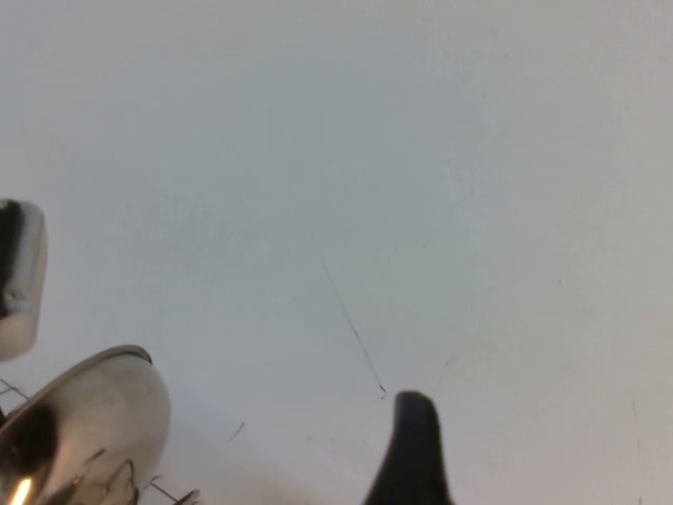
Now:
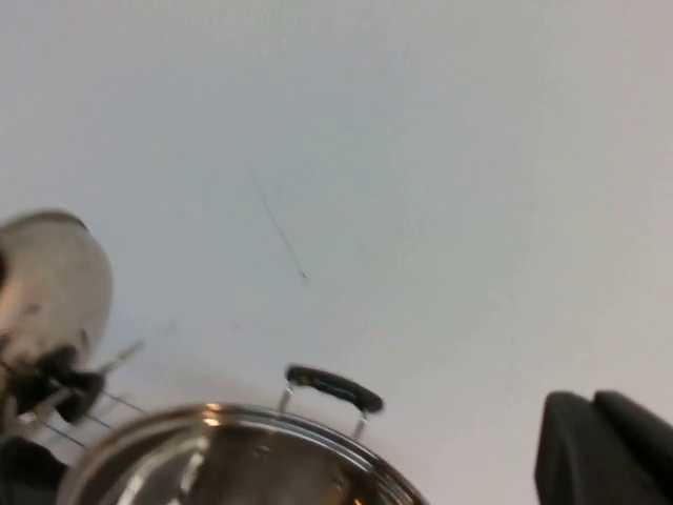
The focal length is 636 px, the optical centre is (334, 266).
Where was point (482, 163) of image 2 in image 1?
[603, 304]
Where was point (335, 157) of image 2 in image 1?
[425, 283]
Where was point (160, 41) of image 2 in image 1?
[238, 151]
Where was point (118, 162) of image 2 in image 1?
[191, 274]
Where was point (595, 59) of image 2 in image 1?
out of view
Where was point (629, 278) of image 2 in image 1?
out of view
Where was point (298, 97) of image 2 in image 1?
[383, 215]
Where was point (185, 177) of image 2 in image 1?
[260, 293]
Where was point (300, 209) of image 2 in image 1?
[383, 337]
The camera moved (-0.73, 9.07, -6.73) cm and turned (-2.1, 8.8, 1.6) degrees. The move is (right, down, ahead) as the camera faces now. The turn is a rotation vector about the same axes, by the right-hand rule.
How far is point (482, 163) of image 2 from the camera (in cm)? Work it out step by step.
In image 1: (603, 304)
Lens distortion: small
With the camera's turn undone = (603, 304) rotated by (2.1, -8.8, -1.6) degrees = (494, 273)
Disparity in y = 273 − 163 = 110 px
Pixels from centre = 273 − 266 = 7 px
Depth = (focal length × move down − pixels from centre × move ahead) / disparity = (636 × 9.07 − 7 × (-6.73)) / 110 = (5768.52 − (-47.11)) / 110 = 5815.63 / 110 = 52.9 cm
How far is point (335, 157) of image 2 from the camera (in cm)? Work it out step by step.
In image 1: (425, 283)
Lens distortion: small
With the camera's turn undone = (425, 283) rotated by (2.1, -8.8, -1.6) degrees = (327, 258)
Disparity in y = 258 − 157 = 101 px
Pixels from centre = 258 − 266 = -8 px
Depth = (focal length × move down − pixels from centre × move ahead) / disparity = (636 × 9.07 − (-8) × (-6.73)) / 101 = (5768.52 − 53.84) / 101 = 5714.68 / 101 = 56.6 cm
